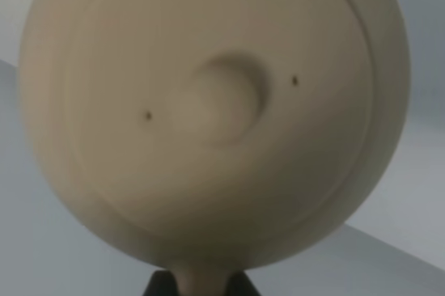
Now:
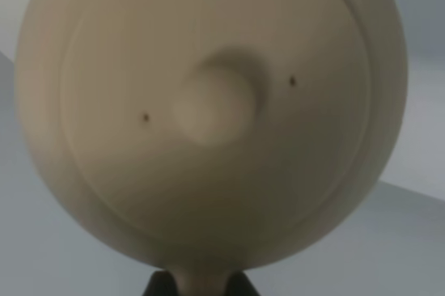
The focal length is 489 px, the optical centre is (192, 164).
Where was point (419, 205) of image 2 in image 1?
[346, 236]
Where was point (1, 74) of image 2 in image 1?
out of view
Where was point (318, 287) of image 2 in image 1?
out of view
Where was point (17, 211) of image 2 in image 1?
out of view
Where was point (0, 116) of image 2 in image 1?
out of view
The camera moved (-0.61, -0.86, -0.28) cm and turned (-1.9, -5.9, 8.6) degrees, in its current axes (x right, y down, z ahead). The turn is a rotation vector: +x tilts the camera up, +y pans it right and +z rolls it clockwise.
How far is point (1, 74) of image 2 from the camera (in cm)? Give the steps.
Same point in image 1: out of view, so can't triangulate
Estimated depth ≈ 46.0 cm
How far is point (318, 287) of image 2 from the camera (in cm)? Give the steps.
Same point in image 1: out of view, so can't triangulate
Estimated depth ≈ 36.9 cm
